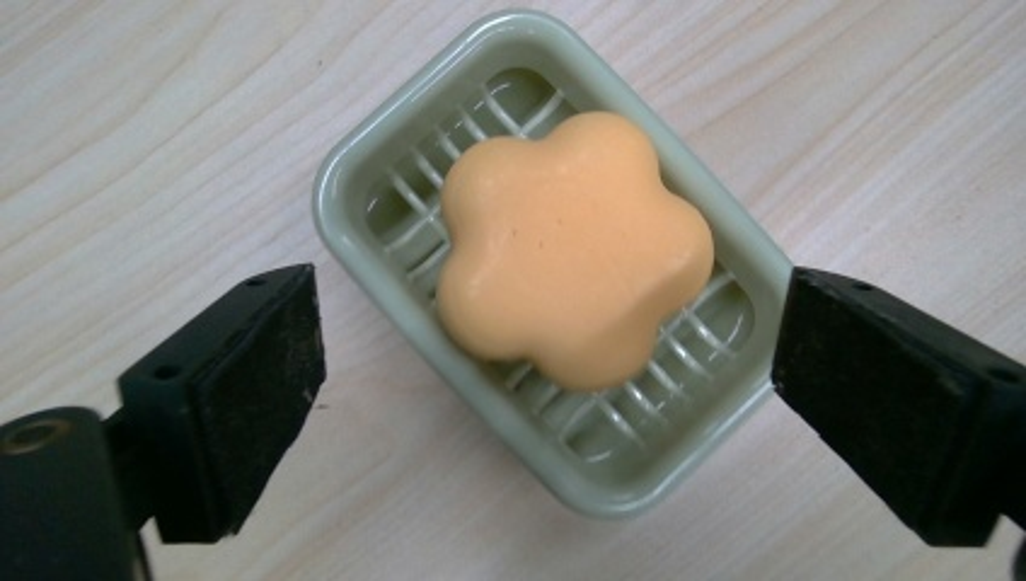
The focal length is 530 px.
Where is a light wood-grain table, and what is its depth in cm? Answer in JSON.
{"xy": [146, 110], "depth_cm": 16.6}
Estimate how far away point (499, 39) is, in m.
0.137
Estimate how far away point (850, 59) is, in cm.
16.9
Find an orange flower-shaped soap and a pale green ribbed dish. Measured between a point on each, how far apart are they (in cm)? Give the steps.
Orange flower-shaped soap: at (572, 248), depth: about 12.0 cm
Pale green ribbed dish: at (364, 156), depth: about 13.3 cm
Gap across the image: about 5.7 cm
Depth gap = 13.3 - 12.0 = 1.3 cm
Straight-line distance = sqrt(gap across the image^2 + depth gap^2) = sqrt(5.7^2 + 1.3^2) = 5.8 cm
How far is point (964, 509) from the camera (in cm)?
6.5
